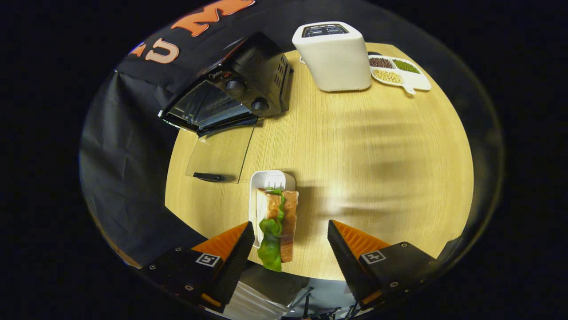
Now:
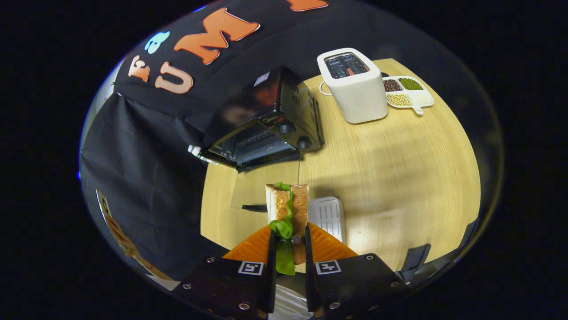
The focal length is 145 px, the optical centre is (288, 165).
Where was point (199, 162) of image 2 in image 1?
[172, 129]
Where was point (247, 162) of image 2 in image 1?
[208, 126]
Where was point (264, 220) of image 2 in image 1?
[214, 191]
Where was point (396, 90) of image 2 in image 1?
[386, 67]
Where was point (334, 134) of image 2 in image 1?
[302, 102]
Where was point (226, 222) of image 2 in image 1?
[183, 191]
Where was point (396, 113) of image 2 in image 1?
[382, 88]
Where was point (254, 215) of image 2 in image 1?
[206, 185]
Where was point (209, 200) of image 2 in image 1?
[173, 168]
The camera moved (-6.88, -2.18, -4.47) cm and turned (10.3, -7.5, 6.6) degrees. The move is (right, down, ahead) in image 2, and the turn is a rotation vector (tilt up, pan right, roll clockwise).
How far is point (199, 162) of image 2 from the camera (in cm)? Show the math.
In image 1: (172, 129)
Lens distortion: too large to triangulate
Estimated depth ≈ 102.3 cm
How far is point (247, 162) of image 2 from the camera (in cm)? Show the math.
In image 1: (208, 126)
Lens distortion: too large to triangulate
Estimated depth ≈ 48.3 cm
